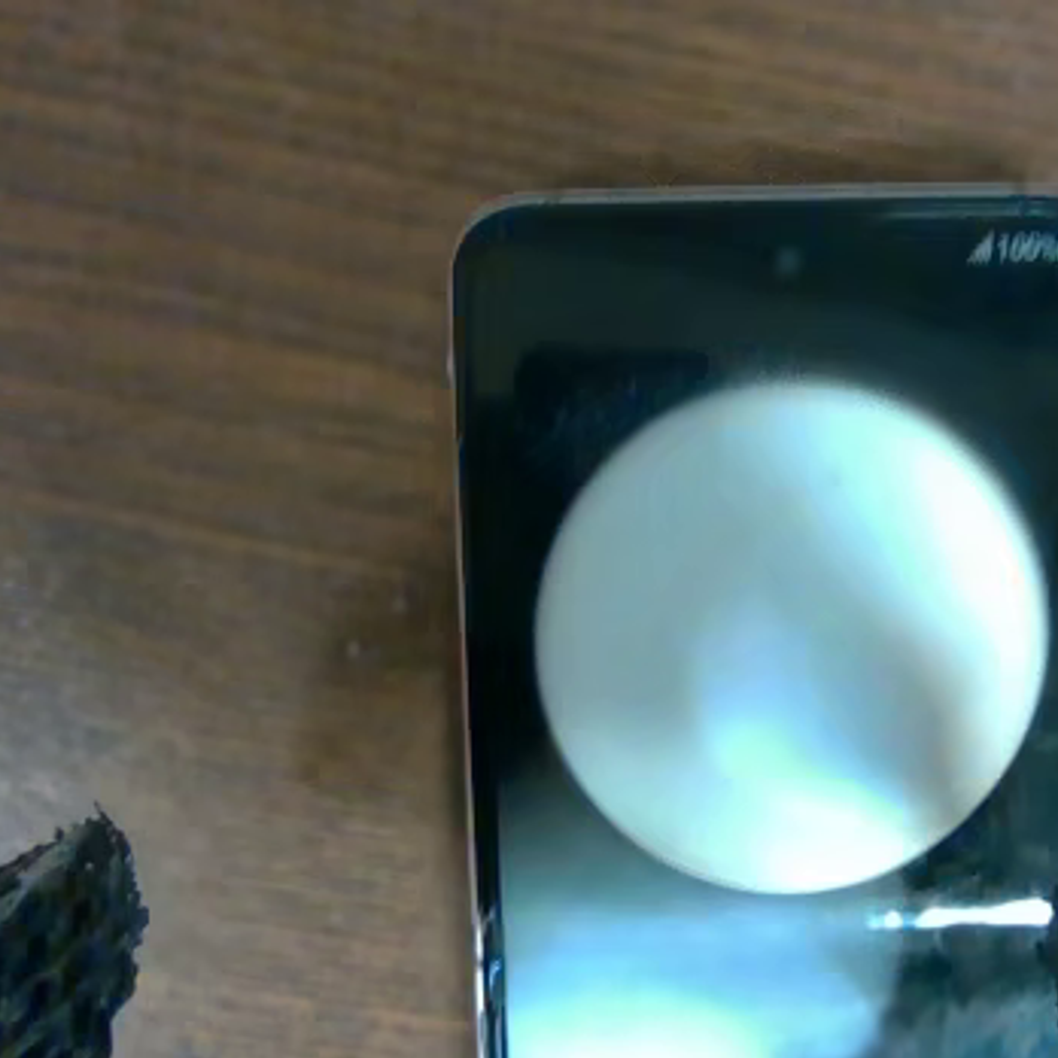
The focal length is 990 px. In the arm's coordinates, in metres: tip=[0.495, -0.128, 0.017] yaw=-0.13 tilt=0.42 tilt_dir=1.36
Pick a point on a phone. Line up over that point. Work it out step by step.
Phone: pixel (782, 375)
Spot straight below the gripper: (600, 843)
Gap right in the picture ≈ 0.019 m
Gap up in the picture ≈ 0.052 m
Picture right, in the arm's axes = (cos(yaw), sin(yaw)) = (cos(-0.13), sin(-0.13)) = (0.992, -0.130)
Picture up, in the arm's axes = (-sin(yaw), cos(yaw)) = (0.130, 0.992)
Move = gap right × picture right + gap up × picture up = 0.019 × (0.992, -0.130) + 0.052 × (0.130, 0.992) = (0.026, 0.049) m
New position = tip + move = (0.495, -0.128) + (0.026, 0.049) = (0.521, -0.079) m
Distance to move = √(0.026² + 0.049²) = 0.055 m
Lined up to begin with (within 0.02 m)? 0.055 ≥ 0.02, so no
